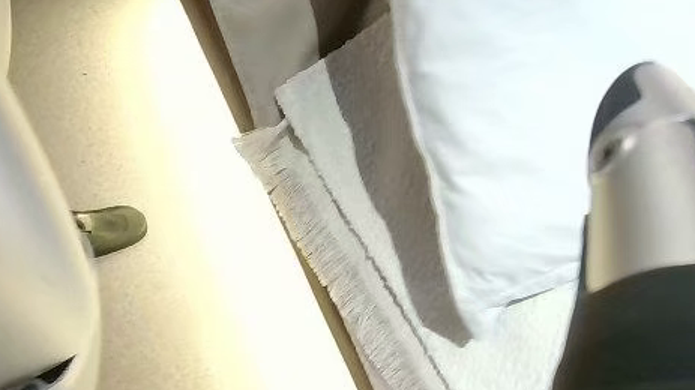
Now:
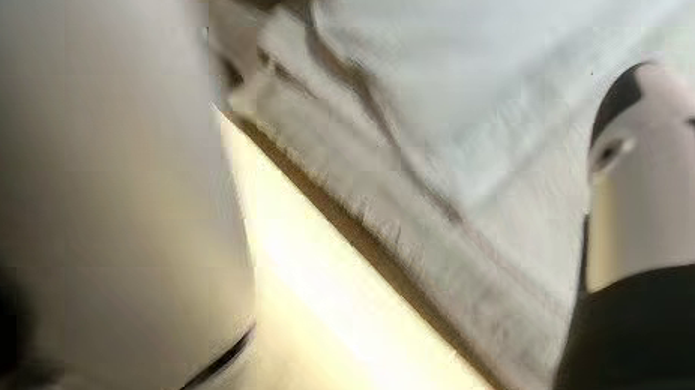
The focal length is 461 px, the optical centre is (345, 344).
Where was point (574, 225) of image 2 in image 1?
[492, 359]
